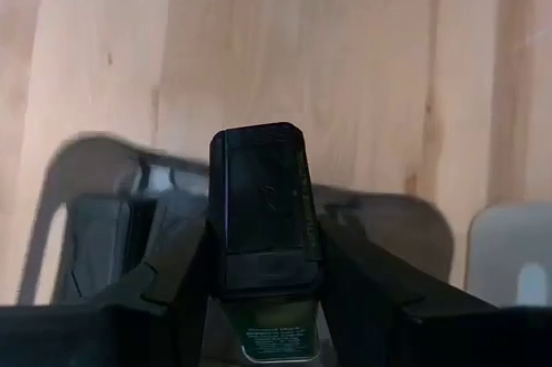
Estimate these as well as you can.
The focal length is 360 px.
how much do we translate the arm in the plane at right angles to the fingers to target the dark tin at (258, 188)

Left 0.0 in, then up 0.6 in.

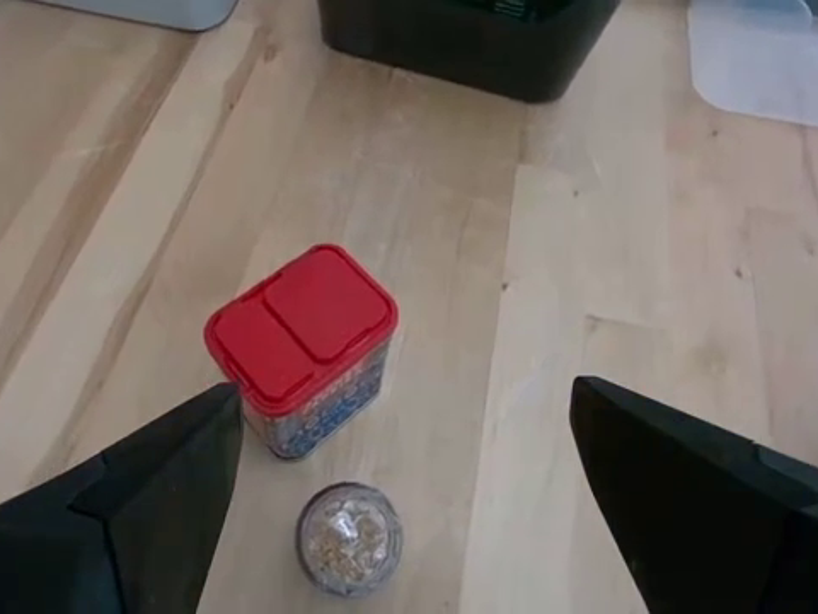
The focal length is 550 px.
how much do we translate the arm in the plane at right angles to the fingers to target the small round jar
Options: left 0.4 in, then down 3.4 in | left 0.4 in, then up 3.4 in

left 0.4 in, then down 3.4 in

